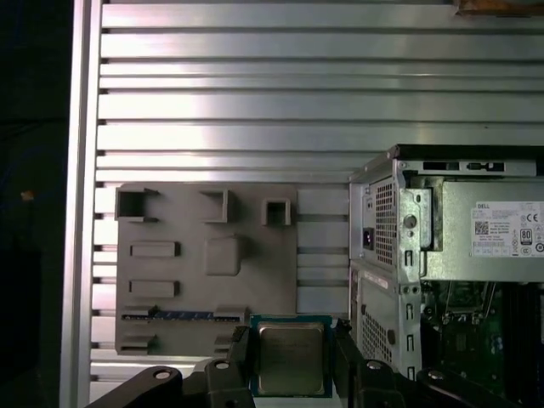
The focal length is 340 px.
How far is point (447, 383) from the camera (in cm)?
10.2
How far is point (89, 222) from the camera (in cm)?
42.0
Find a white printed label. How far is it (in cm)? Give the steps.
Position in the image: (507, 227)
Endpoints: (507, 201), (507, 257)
Apparent span = 257 - 201 = 56 px
Real span ~ 4.2 cm
Depth = focal length * real span / apparent span = 340 * 4.2 / 56 = 25.5 cm
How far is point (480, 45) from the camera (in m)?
0.424
